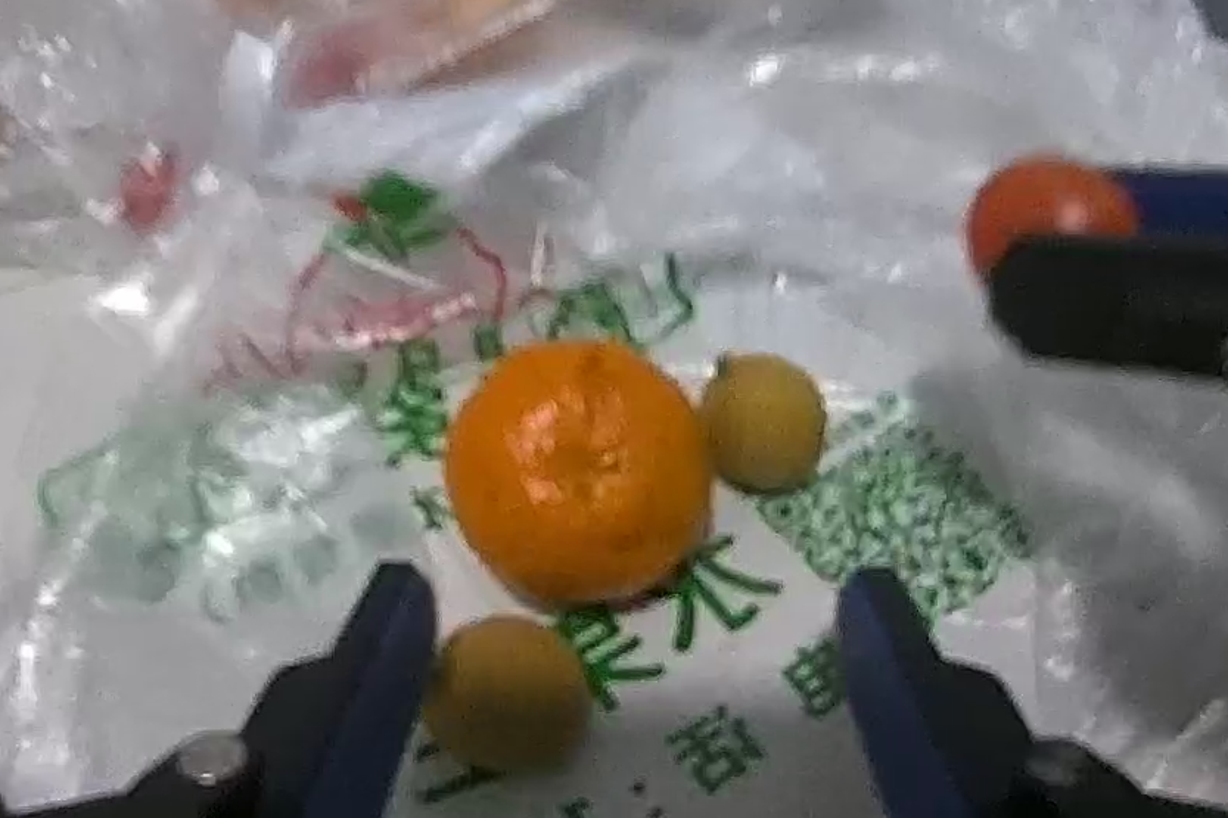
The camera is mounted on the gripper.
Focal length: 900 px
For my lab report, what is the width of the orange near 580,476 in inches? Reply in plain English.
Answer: Close to 1.6 in.
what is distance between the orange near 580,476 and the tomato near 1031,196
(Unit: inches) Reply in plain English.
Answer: Roughly 3.1 in.
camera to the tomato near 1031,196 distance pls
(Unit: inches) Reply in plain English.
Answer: Around 4.6 in.
